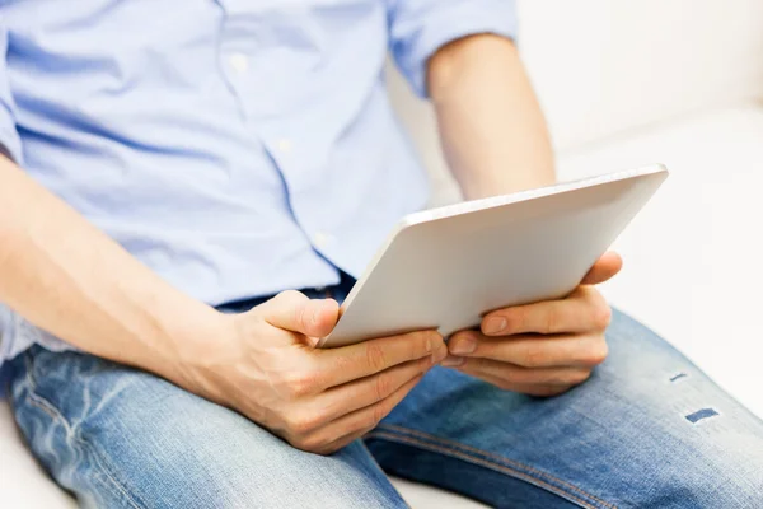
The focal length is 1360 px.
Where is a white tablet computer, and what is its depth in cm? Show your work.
Pixel: (490, 255)
Endpoints: (319, 344), (665, 176)
Span in pixels = √((665 − 319)² + (344 − 176)²) = 385 px
Physical span ≈ 24.0 cm
Distance = focal length × physical span / span in pixels = 1360 × 24.0 / 385 = 84.8 cm
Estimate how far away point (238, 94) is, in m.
1.03
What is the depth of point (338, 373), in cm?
88.4
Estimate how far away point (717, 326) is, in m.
1.15
